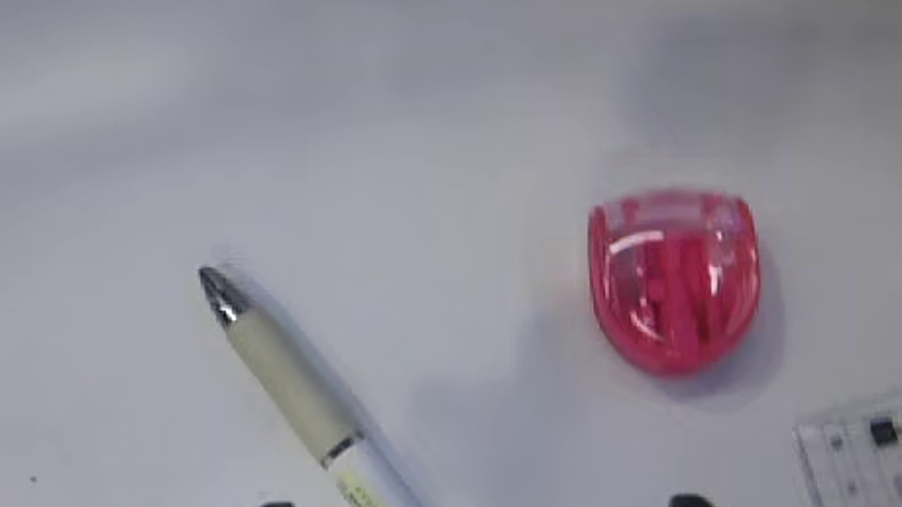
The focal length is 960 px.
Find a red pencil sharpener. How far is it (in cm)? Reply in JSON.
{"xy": [676, 268], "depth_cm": 21.6}
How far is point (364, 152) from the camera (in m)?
0.242
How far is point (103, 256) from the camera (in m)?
0.239
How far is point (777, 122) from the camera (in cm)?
23.9
